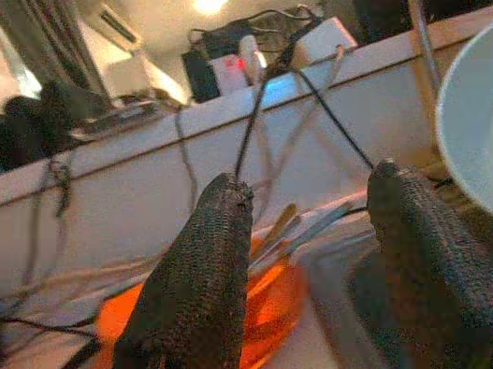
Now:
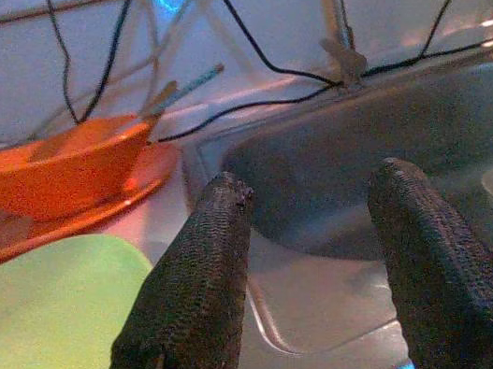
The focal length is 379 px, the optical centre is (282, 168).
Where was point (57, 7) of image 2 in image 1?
[186, 136]
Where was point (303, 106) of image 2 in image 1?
hidden
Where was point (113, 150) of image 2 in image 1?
[255, 293]
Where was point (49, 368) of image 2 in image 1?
out of view
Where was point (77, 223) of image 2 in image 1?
hidden
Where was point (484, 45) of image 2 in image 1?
out of view
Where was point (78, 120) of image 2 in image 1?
hidden
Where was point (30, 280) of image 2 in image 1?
out of view
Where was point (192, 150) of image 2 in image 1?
[310, 266]
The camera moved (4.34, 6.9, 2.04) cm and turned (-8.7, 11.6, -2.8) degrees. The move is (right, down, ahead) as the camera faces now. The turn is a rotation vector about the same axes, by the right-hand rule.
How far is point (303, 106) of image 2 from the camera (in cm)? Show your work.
Match in image 1: hidden, so can't triangulate
Depth ≈ 53.1 cm
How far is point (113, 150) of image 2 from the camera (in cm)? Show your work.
Match in image 1: (255, 293)
Lens distortion: small
With the camera's turn undone = (255, 293) rotated by (8.7, -11.6, 2.8) degrees = (173, 232)
Parallax in y = 232 − 150 = 82 px
Pixels from centre = 232 − 168 = 64 px
Depth = (focal length × move down − pixels from centre × move ahead) / parallax = (379 × 6.9 − 64 × 2.04) / 82 = (2615.1 − 130.56) / 82 = 2484.54 / 82 = 30.3 cm
